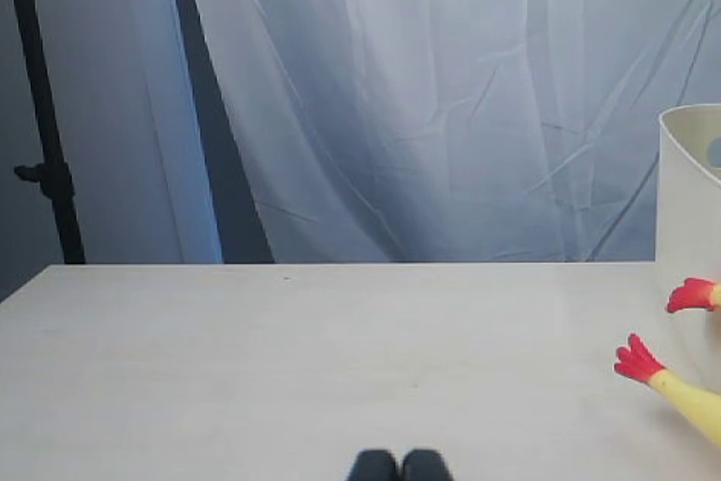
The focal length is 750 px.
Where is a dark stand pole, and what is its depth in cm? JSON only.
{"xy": [54, 179], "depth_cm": 80.5}
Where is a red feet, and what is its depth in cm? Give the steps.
Position in the image: (637, 365)
Edge pixels: (621, 375), (648, 351)
Apparent span = sqrt((648 - 621)^2 + (375 - 351)^2) = 36 px
Actual span: about 2.2 cm
Depth = focal length * actual span / apparent span = 750 * 2.2 / 36 = 45.8 cm
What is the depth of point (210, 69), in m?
0.933
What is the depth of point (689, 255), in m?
0.495
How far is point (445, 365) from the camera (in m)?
0.538
